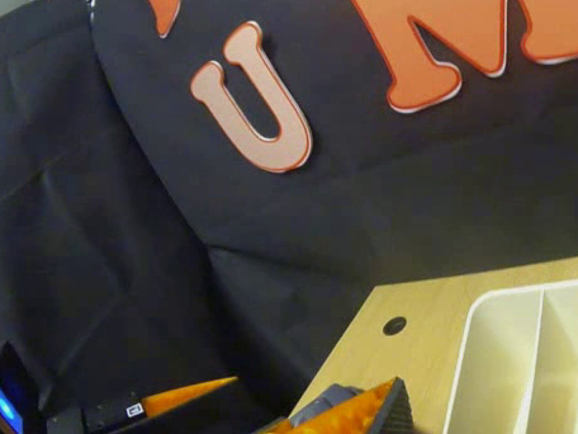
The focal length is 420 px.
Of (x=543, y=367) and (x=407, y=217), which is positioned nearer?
(x=543, y=367)

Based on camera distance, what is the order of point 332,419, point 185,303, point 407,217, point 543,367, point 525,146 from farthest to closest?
1. point 185,303
2. point 407,217
3. point 525,146
4. point 543,367
5. point 332,419

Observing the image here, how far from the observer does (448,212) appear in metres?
0.634

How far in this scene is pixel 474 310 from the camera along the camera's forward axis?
38.1 centimetres

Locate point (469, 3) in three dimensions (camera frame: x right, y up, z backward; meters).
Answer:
(0.179, 0.290, -0.383)

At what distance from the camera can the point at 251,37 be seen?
0.629 metres

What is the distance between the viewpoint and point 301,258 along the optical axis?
98.7cm

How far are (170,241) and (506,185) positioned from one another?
857 mm

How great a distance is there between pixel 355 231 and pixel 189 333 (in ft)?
1.766

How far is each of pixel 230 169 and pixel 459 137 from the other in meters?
0.530

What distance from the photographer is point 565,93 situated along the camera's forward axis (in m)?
0.381

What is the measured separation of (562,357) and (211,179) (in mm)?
836

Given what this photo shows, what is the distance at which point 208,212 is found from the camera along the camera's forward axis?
3.498 ft

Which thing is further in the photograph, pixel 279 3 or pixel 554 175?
pixel 279 3

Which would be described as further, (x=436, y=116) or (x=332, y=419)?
(x=436, y=116)

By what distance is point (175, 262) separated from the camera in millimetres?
1060

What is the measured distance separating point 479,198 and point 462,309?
0.239 m

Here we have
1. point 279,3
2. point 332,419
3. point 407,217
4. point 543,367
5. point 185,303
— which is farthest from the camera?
point 185,303

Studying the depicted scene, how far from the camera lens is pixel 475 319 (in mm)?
381

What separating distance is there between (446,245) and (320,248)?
1.024 feet

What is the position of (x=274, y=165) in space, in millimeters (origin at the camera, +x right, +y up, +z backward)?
(-33, 111, -806)

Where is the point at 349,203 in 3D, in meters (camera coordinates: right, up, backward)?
(0.114, 0.028, -0.754)

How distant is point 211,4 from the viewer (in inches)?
25.40
